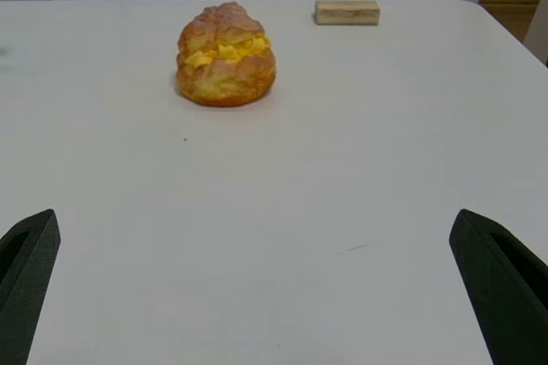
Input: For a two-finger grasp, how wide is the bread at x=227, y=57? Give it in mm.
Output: 68 mm or so.
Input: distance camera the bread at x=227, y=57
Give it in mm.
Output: It's roughly 358 mm from the lens.
